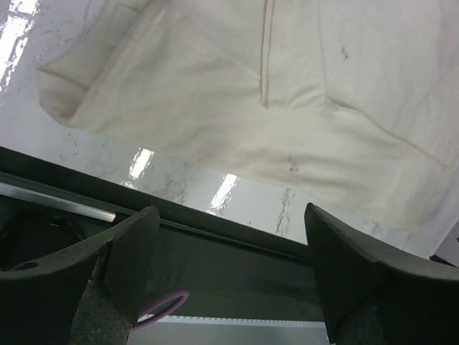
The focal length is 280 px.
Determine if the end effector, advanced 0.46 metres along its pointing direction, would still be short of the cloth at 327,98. no
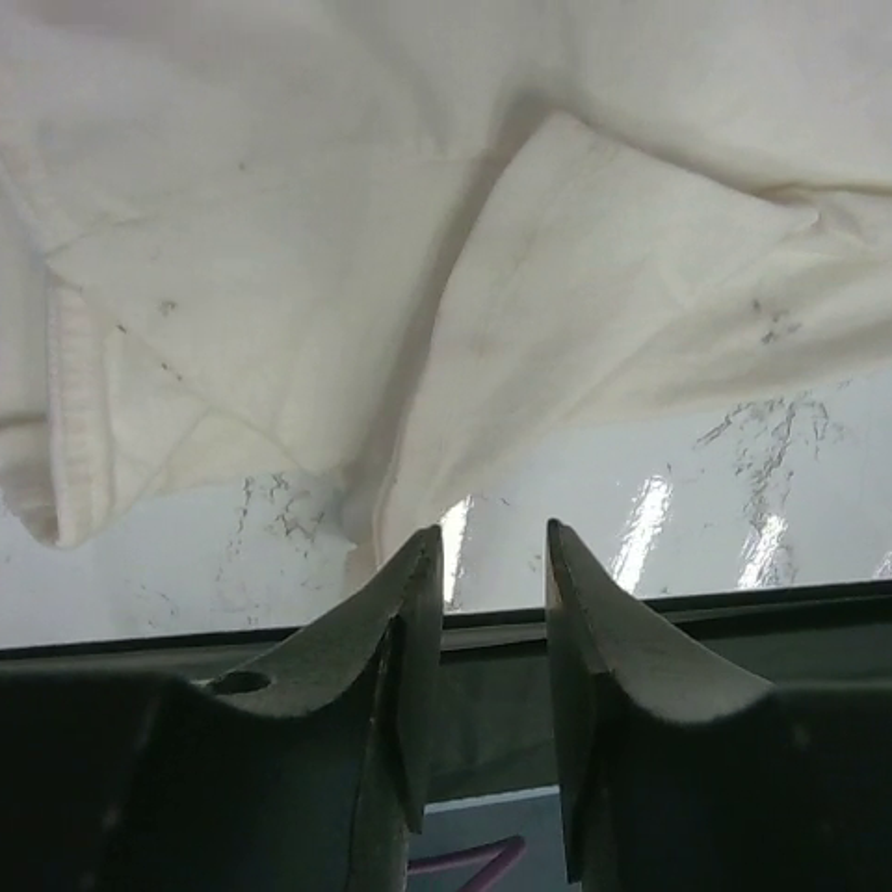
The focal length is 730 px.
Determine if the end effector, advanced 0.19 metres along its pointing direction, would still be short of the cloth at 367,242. no
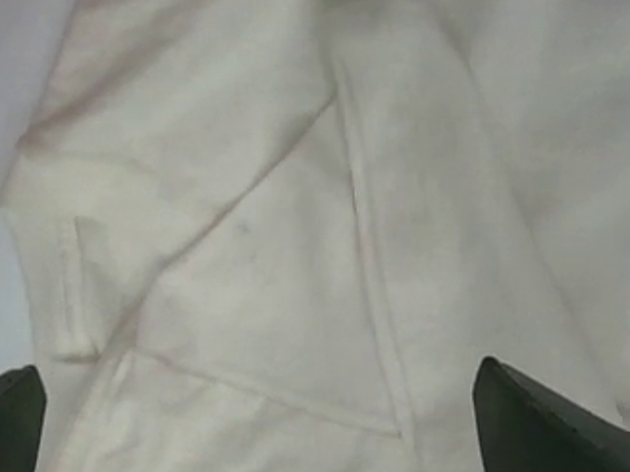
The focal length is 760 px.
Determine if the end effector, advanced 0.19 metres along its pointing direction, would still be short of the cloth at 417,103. no
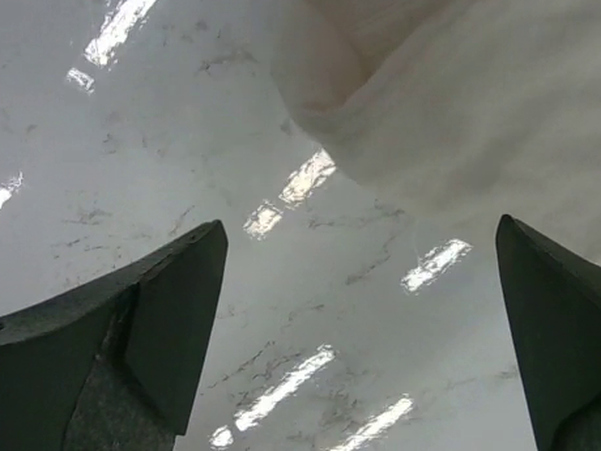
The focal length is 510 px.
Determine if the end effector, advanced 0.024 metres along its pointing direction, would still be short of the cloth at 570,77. yes
